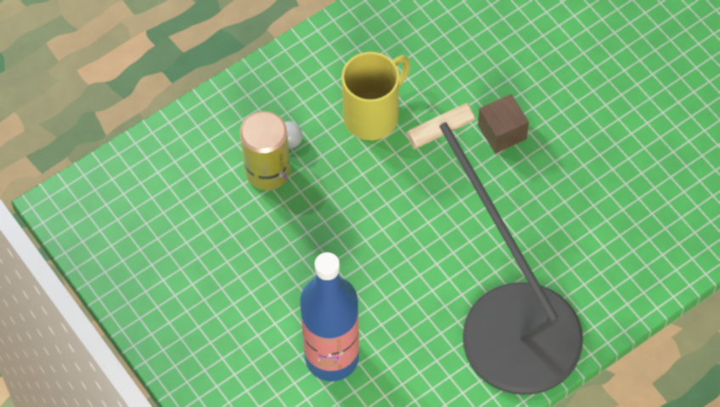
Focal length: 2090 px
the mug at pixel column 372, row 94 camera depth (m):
3.1
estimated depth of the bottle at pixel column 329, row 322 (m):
2.7
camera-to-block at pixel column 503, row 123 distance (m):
3.0
